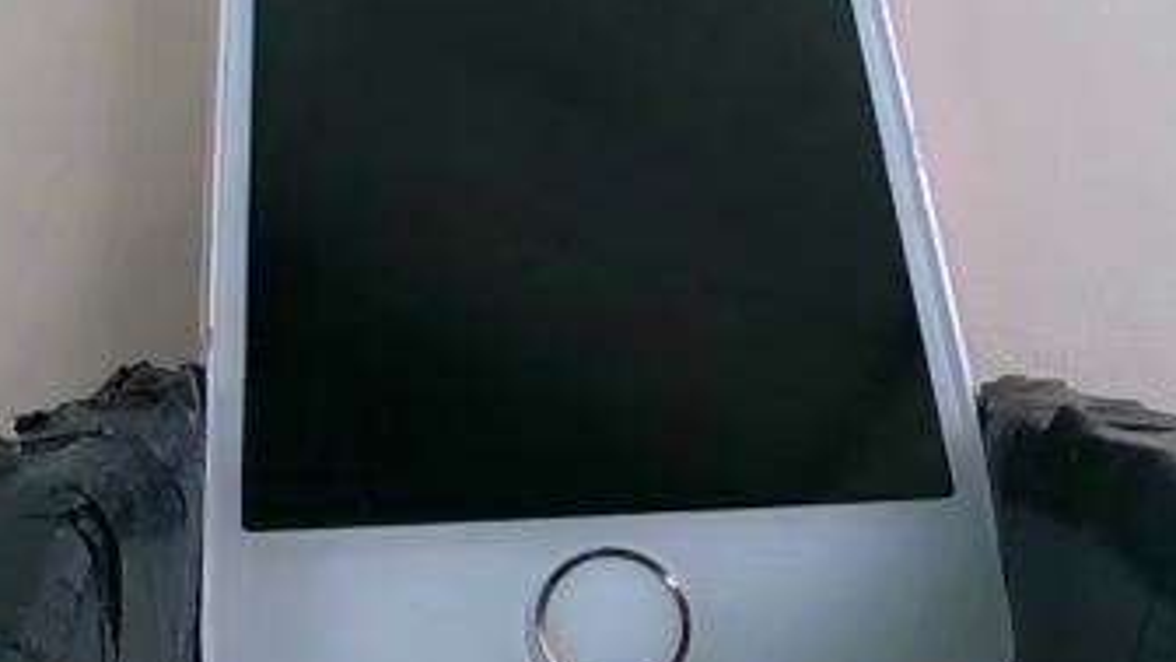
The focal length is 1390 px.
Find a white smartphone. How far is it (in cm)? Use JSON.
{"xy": [572, 110], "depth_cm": 10.7}
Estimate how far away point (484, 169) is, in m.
0.105
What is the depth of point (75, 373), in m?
0.103
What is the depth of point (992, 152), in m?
0.108
